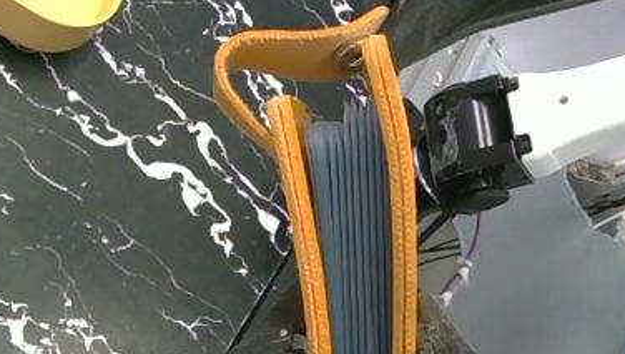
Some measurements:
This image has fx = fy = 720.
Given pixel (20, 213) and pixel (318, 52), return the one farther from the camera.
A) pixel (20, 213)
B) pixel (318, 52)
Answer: A) pixel (20, 213)
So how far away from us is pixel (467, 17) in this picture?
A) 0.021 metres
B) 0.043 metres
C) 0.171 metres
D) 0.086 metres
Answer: C) 0.171 metres
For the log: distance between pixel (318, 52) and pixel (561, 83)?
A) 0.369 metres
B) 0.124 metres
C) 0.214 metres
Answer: A) 0.369 metres
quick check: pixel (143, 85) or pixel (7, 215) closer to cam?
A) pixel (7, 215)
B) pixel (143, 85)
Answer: A) pixel (7, 215)
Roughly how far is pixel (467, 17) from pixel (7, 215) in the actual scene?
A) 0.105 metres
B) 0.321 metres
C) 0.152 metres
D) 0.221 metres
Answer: B) 0.321 metres
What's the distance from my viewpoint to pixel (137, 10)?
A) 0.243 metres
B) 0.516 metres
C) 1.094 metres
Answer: B) 0.516 metres
